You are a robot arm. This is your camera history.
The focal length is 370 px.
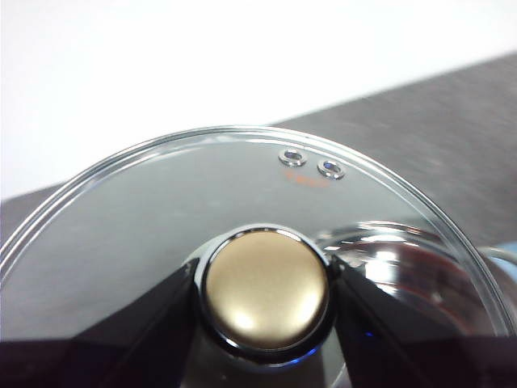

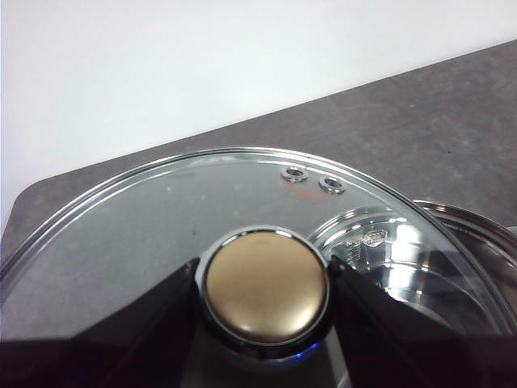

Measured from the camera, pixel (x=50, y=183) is 797 mm away.
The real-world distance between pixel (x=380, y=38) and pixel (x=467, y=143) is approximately 302 mm.
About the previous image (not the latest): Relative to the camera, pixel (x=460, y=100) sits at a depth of 836 mm.
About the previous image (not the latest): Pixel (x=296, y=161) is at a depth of 227 mm.
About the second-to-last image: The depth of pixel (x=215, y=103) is 780 mm.
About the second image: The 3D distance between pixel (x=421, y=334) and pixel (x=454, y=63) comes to 961 mm.
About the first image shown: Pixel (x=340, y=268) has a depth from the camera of 118 mm.
